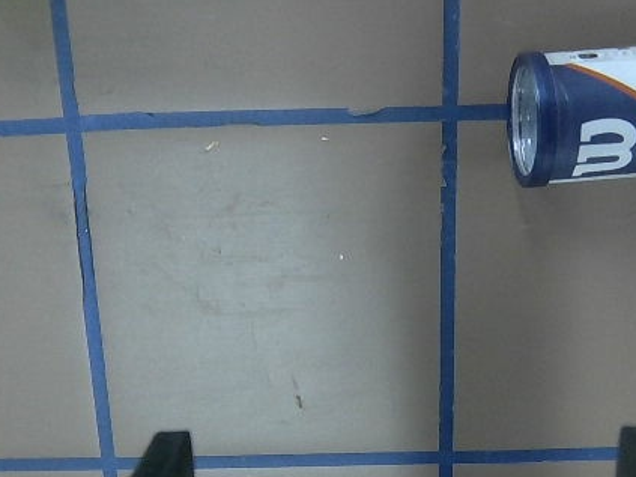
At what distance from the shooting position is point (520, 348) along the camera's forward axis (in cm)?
46.9

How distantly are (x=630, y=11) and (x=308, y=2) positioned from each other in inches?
7.74

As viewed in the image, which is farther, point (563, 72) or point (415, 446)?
point (415, 446)

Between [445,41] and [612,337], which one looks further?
[612,337]

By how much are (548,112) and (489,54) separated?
0.275ft

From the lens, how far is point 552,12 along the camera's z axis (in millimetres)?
430

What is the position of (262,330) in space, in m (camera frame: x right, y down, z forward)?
(-0.038, 0.062, 0.477)

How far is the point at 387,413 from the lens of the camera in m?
0.483

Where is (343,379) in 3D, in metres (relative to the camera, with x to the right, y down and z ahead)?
(0.018, 0.097, 0.480)

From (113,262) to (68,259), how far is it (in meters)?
0.030

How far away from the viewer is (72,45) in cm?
44.8

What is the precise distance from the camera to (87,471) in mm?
504

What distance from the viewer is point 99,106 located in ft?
1.490

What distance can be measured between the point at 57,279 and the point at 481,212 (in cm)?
28.4

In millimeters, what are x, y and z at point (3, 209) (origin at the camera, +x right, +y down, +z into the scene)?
(-205, -18, 470)

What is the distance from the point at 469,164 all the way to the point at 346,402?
0.597ft

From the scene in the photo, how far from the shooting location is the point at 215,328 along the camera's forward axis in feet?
1.568

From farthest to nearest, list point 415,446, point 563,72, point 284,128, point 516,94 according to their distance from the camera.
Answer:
1. point 415,446
2. point 284,128
3. point 516,94
4. point 563,72

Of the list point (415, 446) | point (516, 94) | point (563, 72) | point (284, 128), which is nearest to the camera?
point (563, 72)

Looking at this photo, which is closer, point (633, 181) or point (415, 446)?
point (633, 181)

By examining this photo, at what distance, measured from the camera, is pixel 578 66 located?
37.2 cm

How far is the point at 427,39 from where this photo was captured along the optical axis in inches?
17.18

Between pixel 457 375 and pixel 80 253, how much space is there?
0.266 metres
